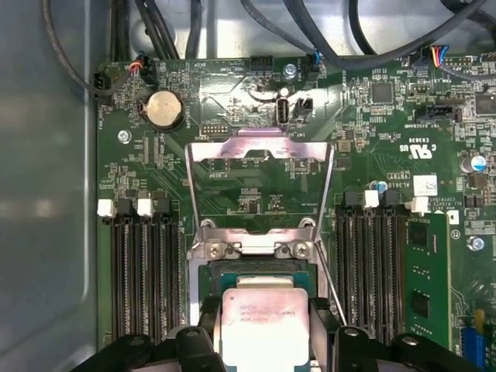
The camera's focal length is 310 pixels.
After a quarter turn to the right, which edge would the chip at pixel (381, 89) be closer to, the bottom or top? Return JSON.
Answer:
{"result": "bottom"}
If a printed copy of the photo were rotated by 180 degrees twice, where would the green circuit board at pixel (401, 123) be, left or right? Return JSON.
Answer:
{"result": "right"}
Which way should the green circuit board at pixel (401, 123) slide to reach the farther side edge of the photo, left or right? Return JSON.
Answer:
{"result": "left"}
